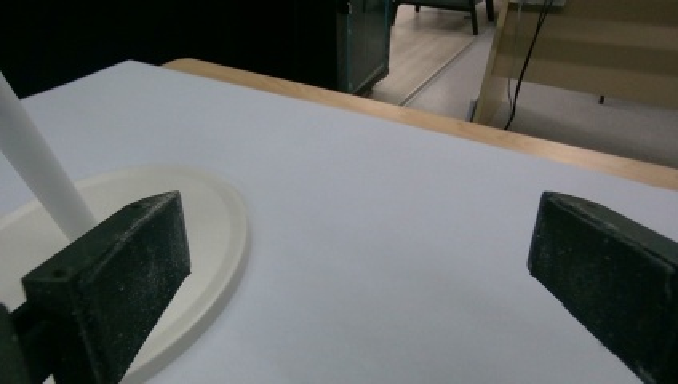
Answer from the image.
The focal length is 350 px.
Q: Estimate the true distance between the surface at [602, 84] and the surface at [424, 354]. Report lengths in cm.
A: ~133.8 cm
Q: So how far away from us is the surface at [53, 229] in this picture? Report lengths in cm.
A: I'd say 25.9 cm.
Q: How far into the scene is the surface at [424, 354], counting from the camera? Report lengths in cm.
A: Depth: 18.8 cm.
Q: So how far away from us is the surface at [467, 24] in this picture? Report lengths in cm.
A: Its depth is about 319.8 cm.
